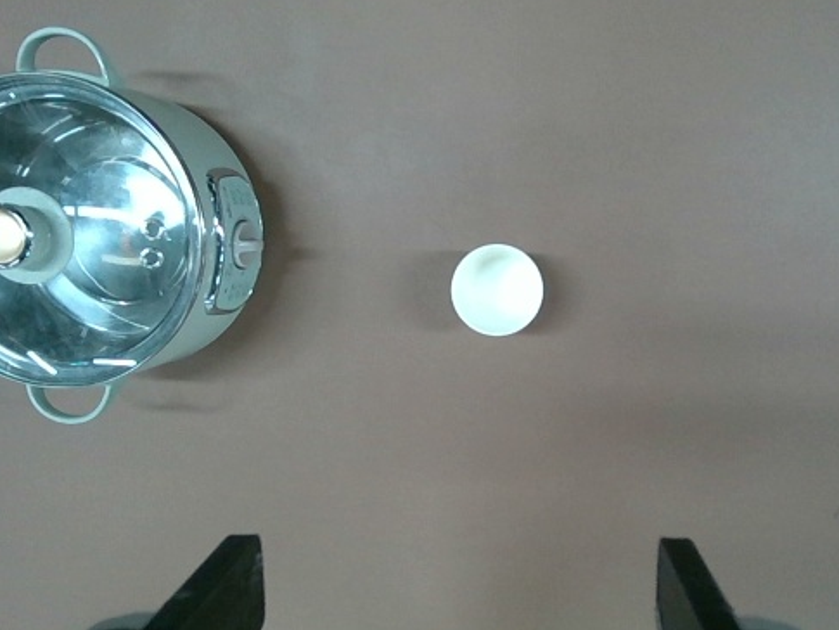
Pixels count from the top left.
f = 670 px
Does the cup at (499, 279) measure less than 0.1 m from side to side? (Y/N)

Y.

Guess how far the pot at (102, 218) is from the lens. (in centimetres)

60.2 cm.

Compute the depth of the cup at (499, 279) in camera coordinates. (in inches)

It's 22.5 in away.

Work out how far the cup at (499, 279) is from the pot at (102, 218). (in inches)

Straight line: 14.3 in.

